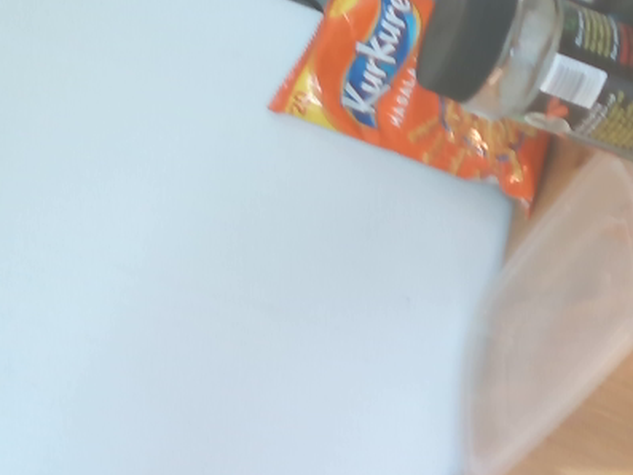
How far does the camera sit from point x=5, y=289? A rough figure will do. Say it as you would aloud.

Twenty-five inches.

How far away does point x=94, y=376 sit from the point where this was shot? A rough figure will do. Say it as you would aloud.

Twenty-five inches.

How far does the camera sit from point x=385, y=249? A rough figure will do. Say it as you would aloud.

Twenty-eight inches.

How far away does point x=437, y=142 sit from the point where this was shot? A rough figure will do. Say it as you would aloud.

Twenty-seven inches.

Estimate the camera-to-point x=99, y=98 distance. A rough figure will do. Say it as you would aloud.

Twenty-seven inches.

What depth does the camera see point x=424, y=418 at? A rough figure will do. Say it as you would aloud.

Twenty-seven inches.

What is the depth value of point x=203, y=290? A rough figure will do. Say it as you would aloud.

Twenty-six inches.

